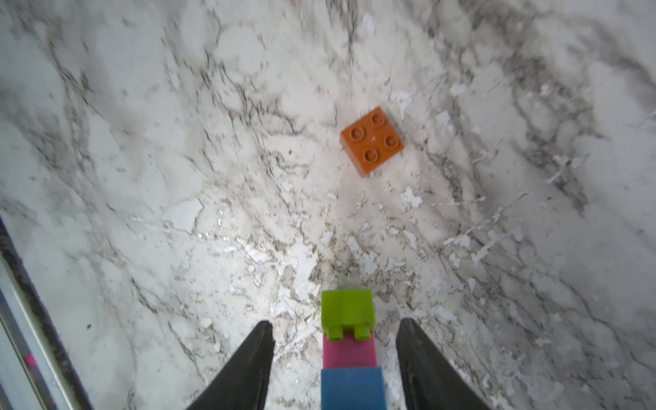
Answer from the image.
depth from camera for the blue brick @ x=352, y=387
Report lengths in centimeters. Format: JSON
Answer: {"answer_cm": 11.4}
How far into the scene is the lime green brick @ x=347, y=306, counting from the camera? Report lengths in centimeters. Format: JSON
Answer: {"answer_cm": 13.7}
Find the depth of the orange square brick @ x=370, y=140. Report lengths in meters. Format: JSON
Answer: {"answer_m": 0.153}
